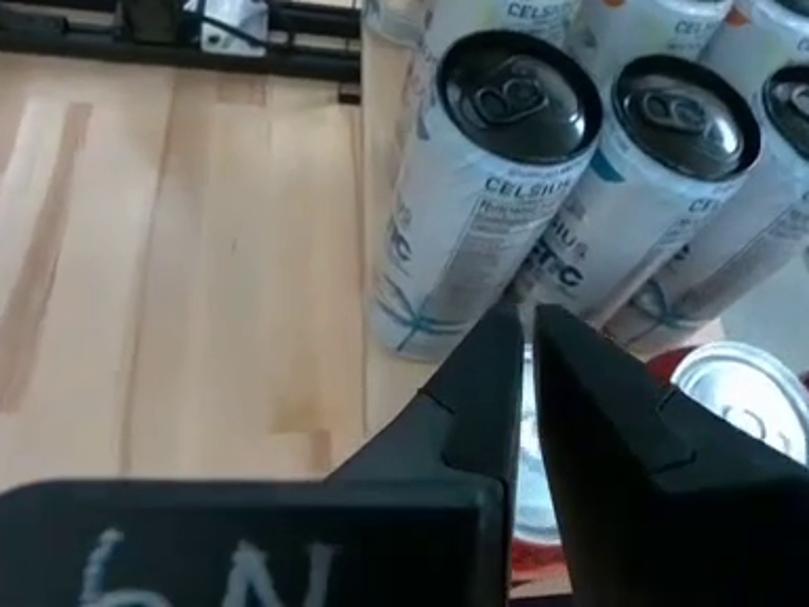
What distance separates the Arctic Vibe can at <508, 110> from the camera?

About 207 millimeters.

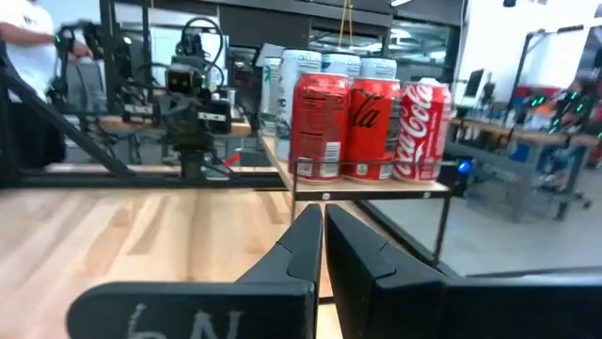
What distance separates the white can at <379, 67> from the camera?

About 428 millimeters.

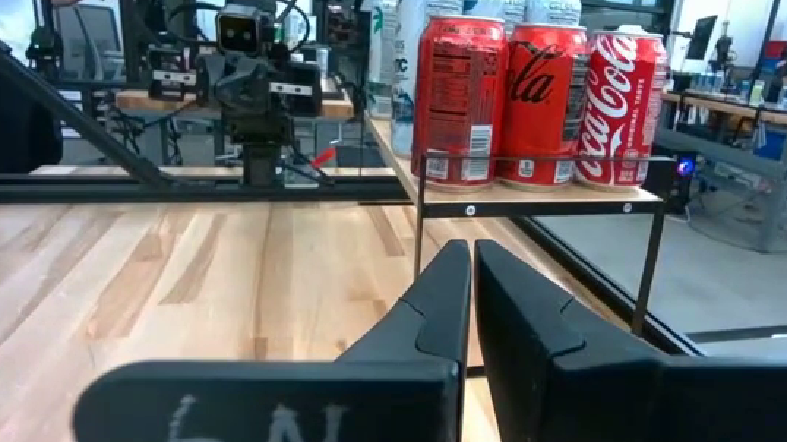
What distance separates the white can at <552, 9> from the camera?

About 434 millimeters.

